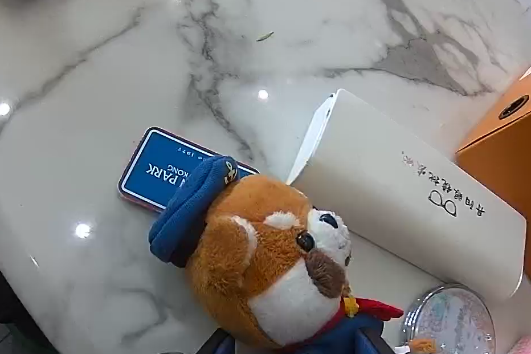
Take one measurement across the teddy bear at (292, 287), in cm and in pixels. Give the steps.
Real size ≈ 5.1 cm
Endpoints: (231, 334), (351, 243)
Size in the image = √((351 − 231)² + (334 − 243)²) = 151 px
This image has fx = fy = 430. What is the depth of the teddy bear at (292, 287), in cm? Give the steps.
Distance = focal length × real size ÷ size in the image = 430 × 5.1 ÷ 151 = 14.5 cm
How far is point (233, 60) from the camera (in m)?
0.228
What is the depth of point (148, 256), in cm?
18.4
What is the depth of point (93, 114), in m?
0.187
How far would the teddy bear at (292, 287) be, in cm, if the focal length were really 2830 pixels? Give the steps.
Distance = focal length × real size ÷ size in the image = 2830 × 5.1 ÷ 151 = 95.6 cm
